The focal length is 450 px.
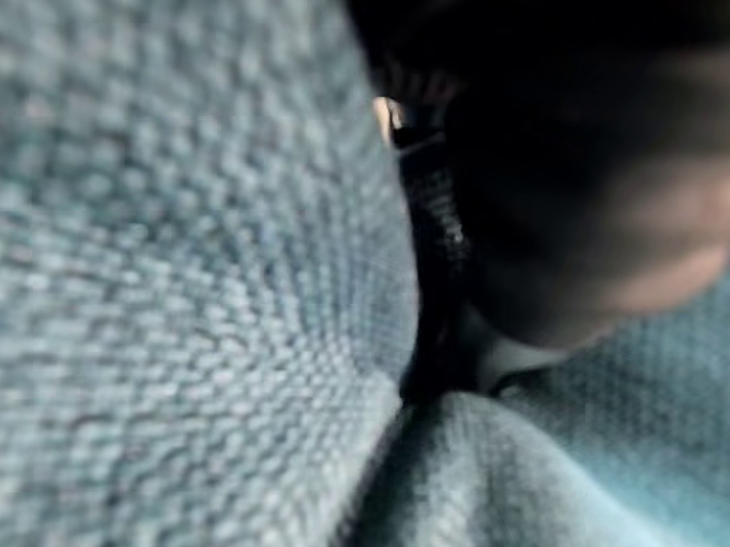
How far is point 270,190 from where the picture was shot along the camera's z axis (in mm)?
63

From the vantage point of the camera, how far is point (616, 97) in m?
0.053

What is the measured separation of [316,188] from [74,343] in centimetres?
3.4

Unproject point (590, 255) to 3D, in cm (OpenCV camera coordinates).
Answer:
(3.2, -0.3, 6.2)

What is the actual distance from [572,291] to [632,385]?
0.019m

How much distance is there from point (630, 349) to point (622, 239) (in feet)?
0.067

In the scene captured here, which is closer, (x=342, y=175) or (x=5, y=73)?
(x=5, y=73)

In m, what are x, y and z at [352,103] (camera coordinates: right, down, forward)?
(-0.002, -0.024, 0.066)

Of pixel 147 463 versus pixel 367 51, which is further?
pixel 367 51

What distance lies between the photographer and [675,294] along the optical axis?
2.50 inches

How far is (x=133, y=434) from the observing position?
0.051m

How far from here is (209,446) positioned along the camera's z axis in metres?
0.056

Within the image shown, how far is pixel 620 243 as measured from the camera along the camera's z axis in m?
0.059

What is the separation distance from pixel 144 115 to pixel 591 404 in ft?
0.240

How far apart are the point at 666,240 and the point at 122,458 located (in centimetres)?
7.1

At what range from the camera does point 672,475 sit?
0.217ft

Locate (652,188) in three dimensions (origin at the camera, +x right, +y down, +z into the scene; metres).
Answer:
(0.036, -0.011, 0.055)

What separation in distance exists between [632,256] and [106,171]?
0.209ft

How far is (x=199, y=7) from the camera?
0.049 metres

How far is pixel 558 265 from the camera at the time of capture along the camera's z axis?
6.5cm
